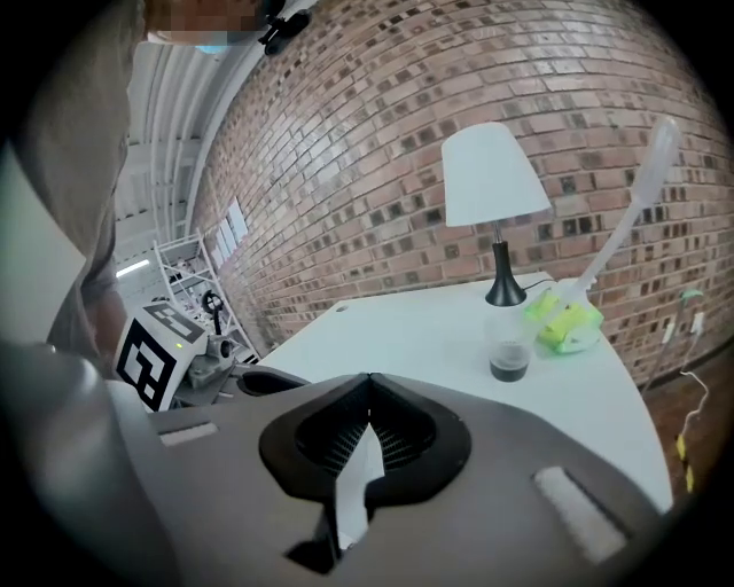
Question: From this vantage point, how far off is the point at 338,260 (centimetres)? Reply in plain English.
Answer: 73.8 centimeters.

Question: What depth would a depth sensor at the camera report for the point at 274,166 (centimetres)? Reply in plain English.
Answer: Estimated at 69.9 centimeters.

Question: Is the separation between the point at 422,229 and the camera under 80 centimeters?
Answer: yes

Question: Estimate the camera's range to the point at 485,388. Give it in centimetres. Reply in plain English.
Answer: Estimated at 18.5 centimeters.

